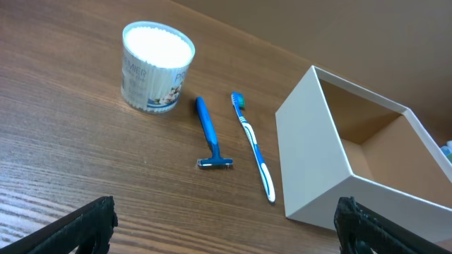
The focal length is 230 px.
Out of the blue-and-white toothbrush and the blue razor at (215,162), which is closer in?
The blue razor is nearer the lens.
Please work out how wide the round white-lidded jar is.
Just about 7.1 cm.
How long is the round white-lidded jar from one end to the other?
Approximately 10.7 cm.
